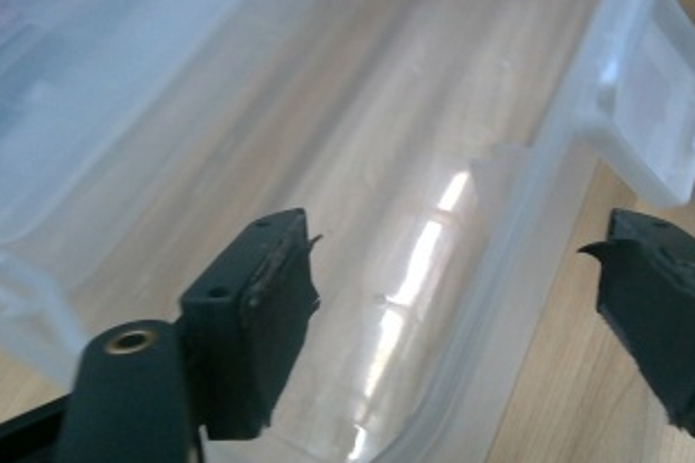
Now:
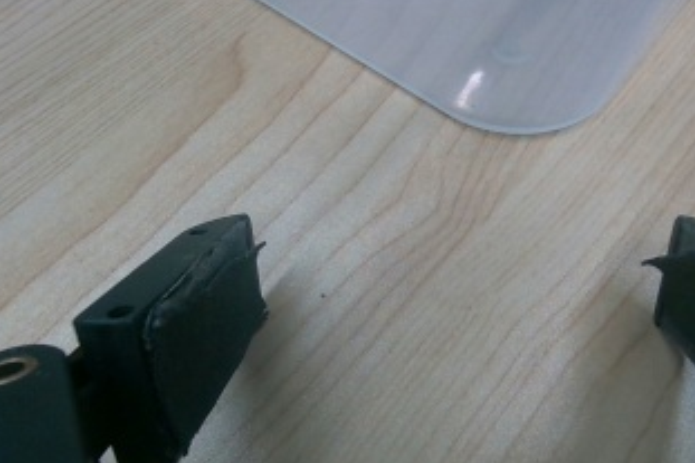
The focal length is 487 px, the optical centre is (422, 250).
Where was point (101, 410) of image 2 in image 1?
on the gripper
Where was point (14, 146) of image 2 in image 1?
out of view
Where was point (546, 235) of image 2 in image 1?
out of view
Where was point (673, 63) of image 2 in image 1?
[526, 412]
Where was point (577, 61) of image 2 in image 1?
[461, 429]
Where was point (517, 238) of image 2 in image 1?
out of view
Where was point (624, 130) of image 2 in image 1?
out of view
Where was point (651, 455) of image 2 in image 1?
out of view
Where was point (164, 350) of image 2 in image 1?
on the gripper
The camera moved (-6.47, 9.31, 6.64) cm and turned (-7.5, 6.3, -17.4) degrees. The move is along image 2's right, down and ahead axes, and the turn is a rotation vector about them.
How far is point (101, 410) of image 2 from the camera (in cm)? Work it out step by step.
Same point in image 1: it moves with the camera, so can't triangulate
Depth ≈ 6.2 cm
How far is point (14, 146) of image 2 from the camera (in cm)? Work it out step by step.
Same point in image 1: out of view, so can't triangulate
Depth ≈ 11.7 cm
